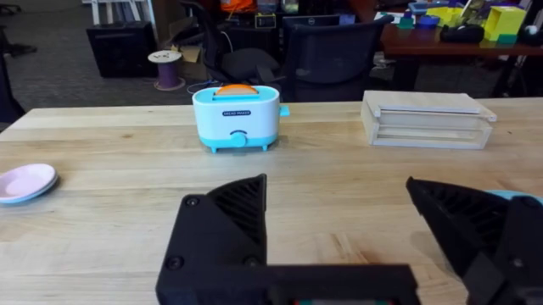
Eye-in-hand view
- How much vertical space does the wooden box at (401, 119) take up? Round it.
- Its top is 5 centimeters up.
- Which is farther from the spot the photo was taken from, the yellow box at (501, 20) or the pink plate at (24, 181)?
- It's the yellow box.
